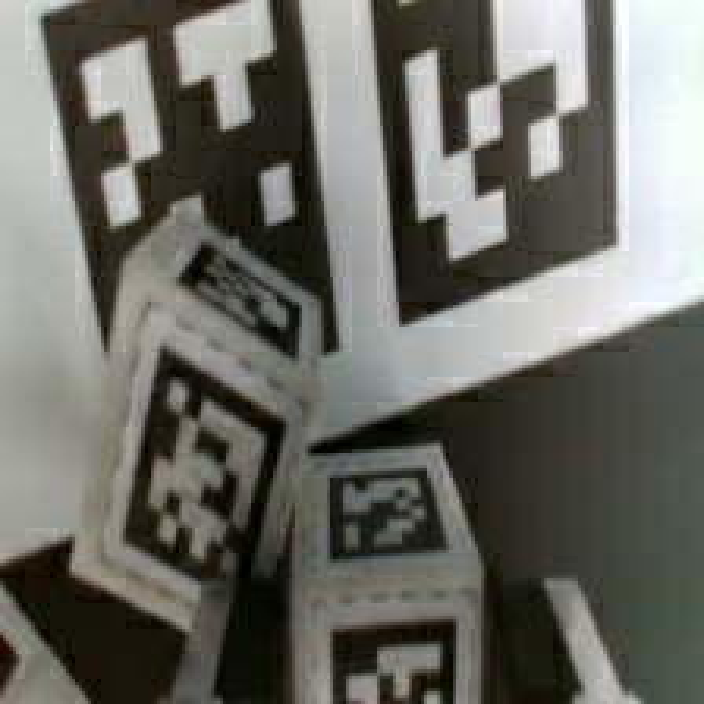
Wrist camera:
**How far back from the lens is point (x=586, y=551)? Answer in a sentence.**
The camera depth at point (x=586, y=551) is 4.7 in.

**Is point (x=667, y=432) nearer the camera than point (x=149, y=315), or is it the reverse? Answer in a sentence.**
Of the two, point (x=667, y=432) and point (x=149, y=315), the one nearest the camera is point (x=149, y=315).

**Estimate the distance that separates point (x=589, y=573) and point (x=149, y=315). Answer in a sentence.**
A string stretched from point (x=589, y=573) to point (x=149, y=315) would measure 4.1 in.

